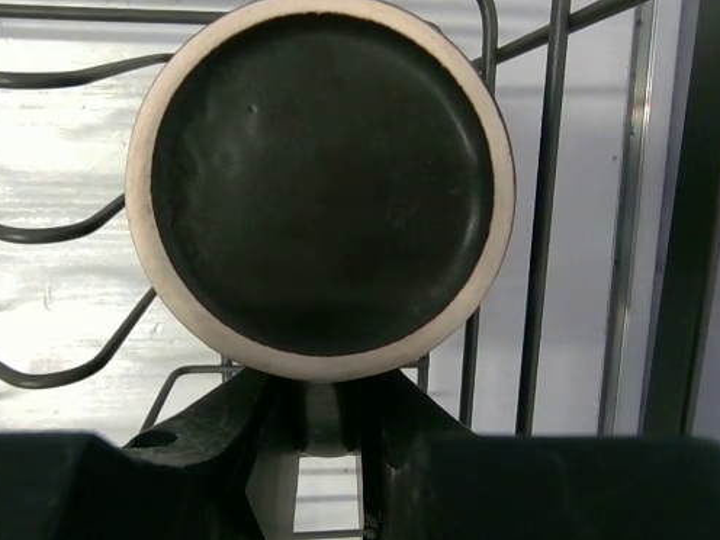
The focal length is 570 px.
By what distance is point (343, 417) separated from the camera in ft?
0.347

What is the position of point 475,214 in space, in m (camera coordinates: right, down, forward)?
(0.016, -0.008, 0.078)

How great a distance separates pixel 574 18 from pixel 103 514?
0.366ft

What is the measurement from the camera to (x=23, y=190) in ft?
0.585

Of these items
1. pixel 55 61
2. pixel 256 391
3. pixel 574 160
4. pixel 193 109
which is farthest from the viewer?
pixel 574 160

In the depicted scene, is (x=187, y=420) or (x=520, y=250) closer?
(x=187, y=420)

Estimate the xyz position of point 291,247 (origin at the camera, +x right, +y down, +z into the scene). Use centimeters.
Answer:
(-0.9, -0.3, 7.7)

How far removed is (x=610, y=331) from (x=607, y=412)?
0.105 ft

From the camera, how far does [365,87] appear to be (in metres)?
0.076

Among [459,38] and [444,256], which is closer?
[444,256]

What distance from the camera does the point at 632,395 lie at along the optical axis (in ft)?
0.722

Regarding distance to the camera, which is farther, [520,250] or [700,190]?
[520,250]

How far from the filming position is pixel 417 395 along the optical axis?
9.5cm

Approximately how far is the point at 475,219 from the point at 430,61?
0.87 inches

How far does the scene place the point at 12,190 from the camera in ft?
0.584

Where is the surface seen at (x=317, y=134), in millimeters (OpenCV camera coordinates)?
(-6, -18, 76)

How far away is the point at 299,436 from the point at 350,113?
2.51 inches

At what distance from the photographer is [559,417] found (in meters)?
0.214

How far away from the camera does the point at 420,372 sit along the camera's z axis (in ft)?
0.654

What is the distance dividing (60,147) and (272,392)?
0.418 feet

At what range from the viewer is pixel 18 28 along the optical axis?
0.168m

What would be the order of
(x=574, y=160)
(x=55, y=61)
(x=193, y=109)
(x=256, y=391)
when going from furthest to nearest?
(x=574, y=160) > (x=55, y=61) > (x=256, y=391) > (x=193, y=109)

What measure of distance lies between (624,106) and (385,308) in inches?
6.17
